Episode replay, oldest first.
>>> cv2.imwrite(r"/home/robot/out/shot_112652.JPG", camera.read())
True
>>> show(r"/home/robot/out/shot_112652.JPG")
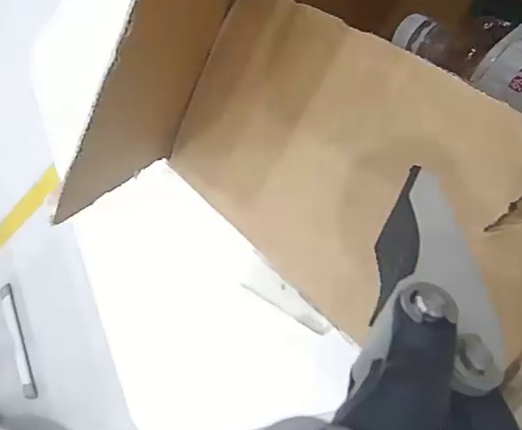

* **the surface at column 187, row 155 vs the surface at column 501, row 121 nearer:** the surface at column 501, row 121
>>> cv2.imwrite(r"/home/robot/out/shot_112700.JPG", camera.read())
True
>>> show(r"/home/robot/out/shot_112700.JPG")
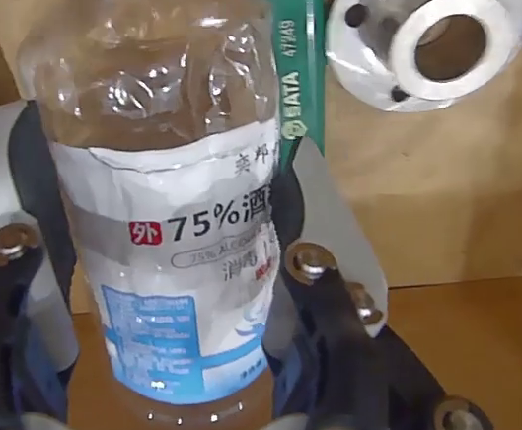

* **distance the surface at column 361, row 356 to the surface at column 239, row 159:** 42 millimeters
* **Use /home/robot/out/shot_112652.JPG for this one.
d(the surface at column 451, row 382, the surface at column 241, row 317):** 395 millimeters
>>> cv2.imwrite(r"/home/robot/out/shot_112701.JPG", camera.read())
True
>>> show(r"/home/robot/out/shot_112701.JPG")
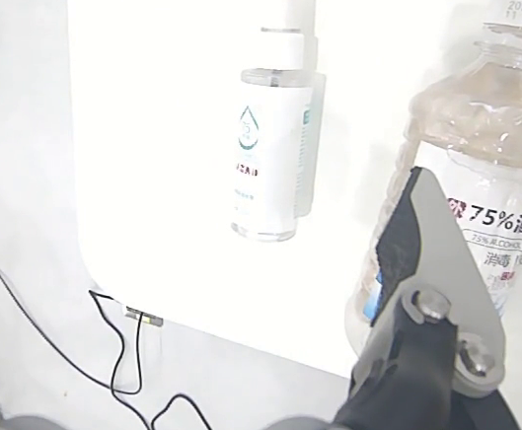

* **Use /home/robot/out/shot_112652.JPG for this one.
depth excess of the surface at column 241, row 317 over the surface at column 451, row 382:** 385 millimeters
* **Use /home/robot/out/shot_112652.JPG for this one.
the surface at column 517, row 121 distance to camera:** 182 millimeters
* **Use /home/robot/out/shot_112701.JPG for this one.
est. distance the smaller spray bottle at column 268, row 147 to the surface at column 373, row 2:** 93 millimeters
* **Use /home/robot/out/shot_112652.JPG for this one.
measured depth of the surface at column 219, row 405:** 500 millimeters
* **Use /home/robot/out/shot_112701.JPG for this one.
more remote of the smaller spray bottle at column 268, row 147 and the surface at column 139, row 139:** the surface at column 139, row 139
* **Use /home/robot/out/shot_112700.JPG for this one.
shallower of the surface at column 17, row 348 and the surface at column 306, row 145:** the surface at column 17, row 348
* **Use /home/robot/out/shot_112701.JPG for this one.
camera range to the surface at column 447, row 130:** 212 millimeters
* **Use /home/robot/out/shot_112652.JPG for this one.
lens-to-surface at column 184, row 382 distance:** 528 millimeters
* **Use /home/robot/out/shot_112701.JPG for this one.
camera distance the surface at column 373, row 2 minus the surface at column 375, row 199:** -39 millimeters
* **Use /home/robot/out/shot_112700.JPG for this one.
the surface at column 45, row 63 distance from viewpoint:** 83 millimeters
